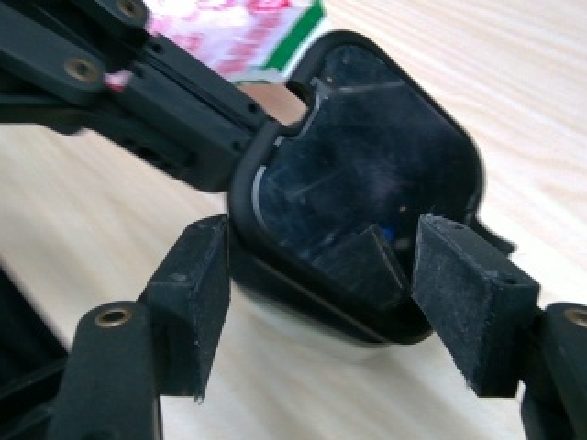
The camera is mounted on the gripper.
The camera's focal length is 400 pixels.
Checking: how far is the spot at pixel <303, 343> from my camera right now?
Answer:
20.1 centimeters
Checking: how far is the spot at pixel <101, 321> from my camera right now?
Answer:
6.4 centimeters
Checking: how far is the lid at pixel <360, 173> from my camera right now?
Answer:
12.9 centimeters
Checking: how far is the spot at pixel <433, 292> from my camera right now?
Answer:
8.8 centimeters
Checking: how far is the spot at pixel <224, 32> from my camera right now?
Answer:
23.1 centimeters
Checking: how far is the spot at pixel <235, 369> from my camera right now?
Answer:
19.7 centimeters
